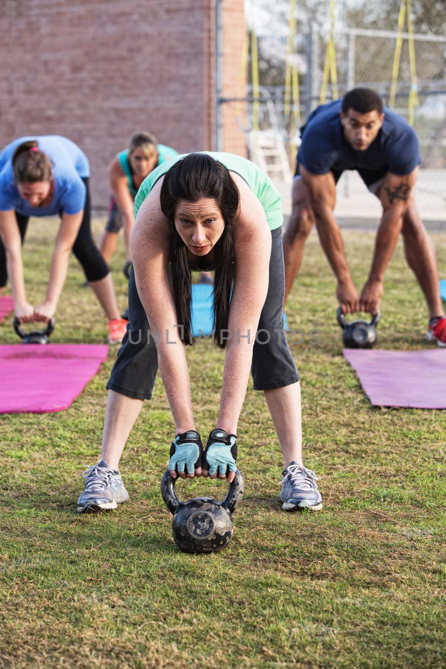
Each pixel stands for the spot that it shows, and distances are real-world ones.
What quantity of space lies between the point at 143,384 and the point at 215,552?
71cm

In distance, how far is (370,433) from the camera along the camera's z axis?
12.3 feet

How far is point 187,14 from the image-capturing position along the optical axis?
41.0 feet

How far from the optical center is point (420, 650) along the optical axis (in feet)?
6.54

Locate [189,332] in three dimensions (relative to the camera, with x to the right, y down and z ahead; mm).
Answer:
(-119, -7, 2607)

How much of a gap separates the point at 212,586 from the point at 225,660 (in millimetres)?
376

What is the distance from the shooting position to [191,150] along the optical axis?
13.1 metres

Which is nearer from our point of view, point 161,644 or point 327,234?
point 161,644

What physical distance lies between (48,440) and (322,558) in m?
1.70

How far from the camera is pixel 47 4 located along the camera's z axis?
1384 cm

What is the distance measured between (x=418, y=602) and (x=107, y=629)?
0.93m

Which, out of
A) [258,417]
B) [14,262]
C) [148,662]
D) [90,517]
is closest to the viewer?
[148,662]

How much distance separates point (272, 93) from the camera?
1930 centimetres

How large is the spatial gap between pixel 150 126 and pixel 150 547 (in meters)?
11.7

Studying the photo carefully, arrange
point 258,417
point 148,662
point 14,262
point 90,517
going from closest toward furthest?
point 148,662 → point 90,517 → point 258,417 → point 14,262

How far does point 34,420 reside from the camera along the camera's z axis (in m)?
3.96

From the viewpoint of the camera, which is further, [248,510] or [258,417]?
[258,417]

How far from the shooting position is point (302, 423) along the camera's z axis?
154 inches

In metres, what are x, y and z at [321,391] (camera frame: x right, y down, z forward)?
(0.59, 0.35, 4.44)

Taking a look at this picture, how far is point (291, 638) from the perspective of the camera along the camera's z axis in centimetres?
204

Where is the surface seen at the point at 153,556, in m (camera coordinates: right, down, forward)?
(-0.24, 0.76, 2.52)

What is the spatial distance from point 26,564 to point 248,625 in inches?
32.1
